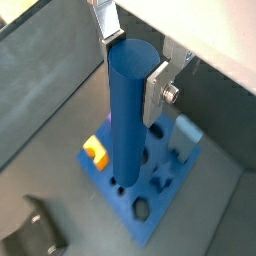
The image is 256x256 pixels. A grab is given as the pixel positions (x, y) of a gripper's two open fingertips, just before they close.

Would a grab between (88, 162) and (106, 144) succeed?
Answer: Yes

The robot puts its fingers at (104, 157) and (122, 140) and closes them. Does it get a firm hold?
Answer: No

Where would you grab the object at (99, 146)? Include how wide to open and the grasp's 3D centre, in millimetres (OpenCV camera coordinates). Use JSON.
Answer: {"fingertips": [[92, 161], [105, 145]], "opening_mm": 42, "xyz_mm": [-65, 47, 387]}

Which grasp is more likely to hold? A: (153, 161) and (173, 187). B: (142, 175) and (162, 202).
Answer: A

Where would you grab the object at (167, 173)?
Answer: [[155, 161], [168, 190]]

